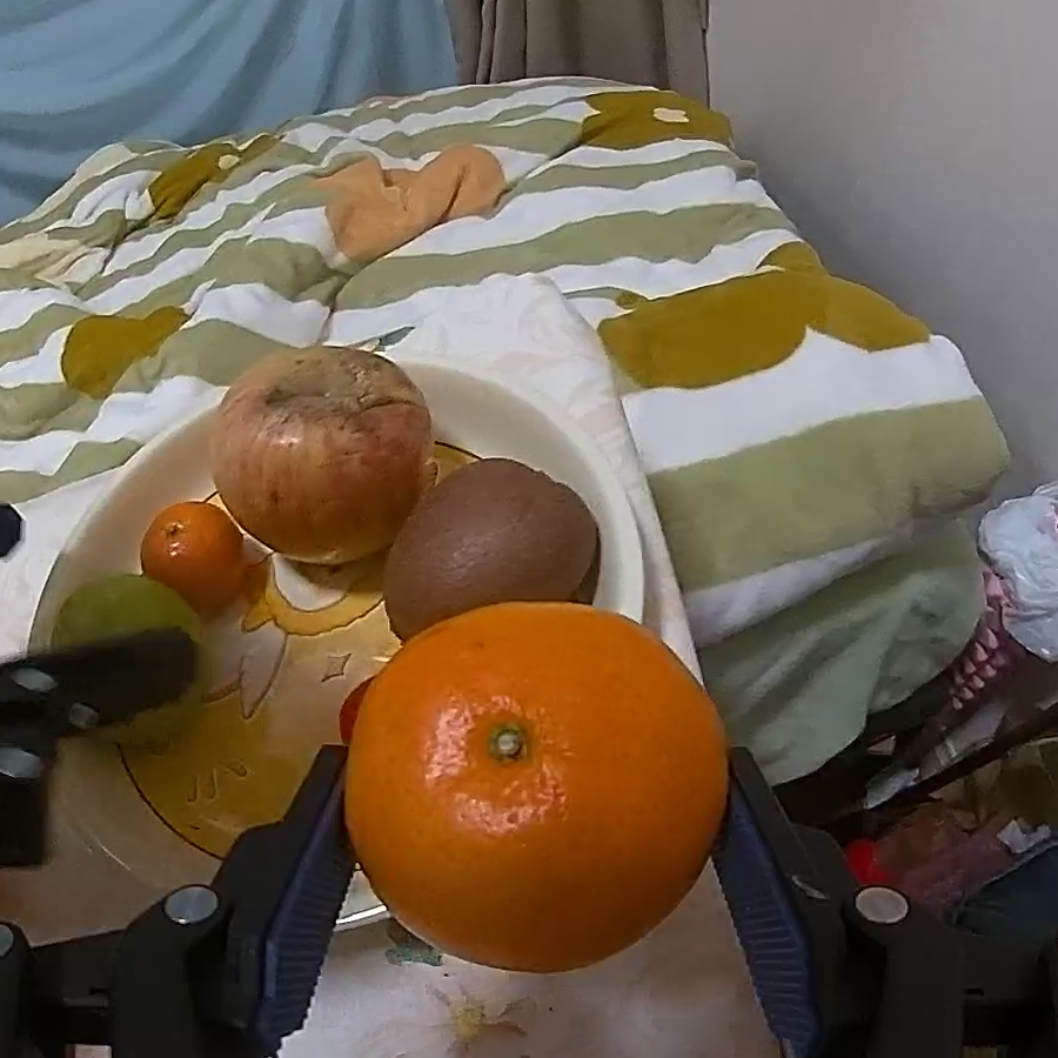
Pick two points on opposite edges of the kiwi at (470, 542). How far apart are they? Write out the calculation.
Real size: about 5.8 cm
Opposite edges: (387, 562), (591, 514)
Size in the image = sqrt((591 - 387)^2 + (562 - 514)^2) = 210 px
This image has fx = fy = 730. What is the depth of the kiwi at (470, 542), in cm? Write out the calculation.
Distance = focal length * real size / size in the image = 730 * 5.8 / 210 = 20.2 cm
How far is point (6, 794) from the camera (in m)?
0.093
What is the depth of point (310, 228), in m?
0.650
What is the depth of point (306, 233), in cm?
64.5
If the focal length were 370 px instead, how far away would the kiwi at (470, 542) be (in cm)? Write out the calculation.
Distance = focal length * real size / size in the image = 370 * 5.8 / 210 = 10.2 cm
